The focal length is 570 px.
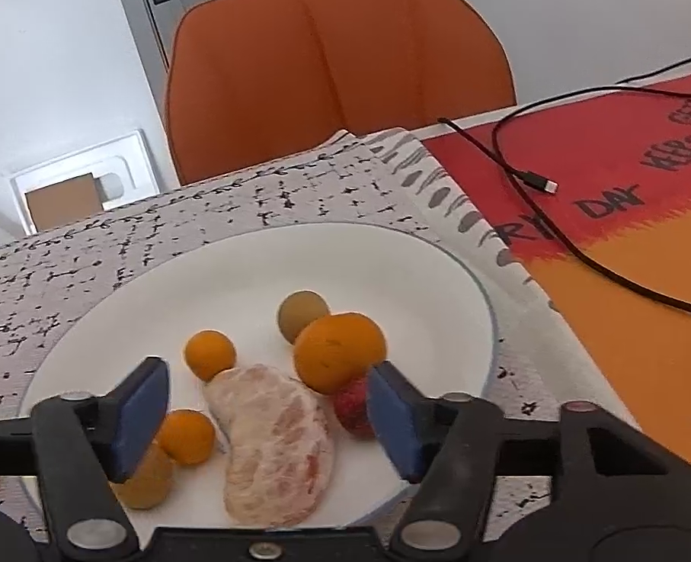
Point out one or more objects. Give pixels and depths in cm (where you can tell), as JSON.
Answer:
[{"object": "greenish-brown round fruit", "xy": [301, 315]}, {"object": "white plate", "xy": [402, 265], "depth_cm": 27.2}, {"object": "red fruit", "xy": [353, 406]}]

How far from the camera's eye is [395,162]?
436mm

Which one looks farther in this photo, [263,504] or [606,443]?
[263,504]

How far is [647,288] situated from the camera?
27.0cm

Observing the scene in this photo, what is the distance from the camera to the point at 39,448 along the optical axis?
72 millimetres

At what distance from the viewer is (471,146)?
0.456m

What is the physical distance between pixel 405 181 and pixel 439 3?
451 mm

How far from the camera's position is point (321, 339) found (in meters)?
0.227

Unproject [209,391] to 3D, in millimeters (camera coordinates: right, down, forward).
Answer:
(-60, 50, 246)

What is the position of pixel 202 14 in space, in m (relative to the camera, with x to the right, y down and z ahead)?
(-0.188, -0.363, 0.698)

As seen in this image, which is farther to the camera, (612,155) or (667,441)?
(612,155)

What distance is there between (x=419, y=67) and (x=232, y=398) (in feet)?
2.137

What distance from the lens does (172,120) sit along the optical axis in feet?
2.169

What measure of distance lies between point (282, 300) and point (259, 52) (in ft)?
1.728

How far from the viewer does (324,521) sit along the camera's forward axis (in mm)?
181

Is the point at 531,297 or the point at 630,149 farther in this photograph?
the point at 630,149

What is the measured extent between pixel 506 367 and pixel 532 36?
1.101 metres

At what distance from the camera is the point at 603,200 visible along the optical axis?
1.145ft
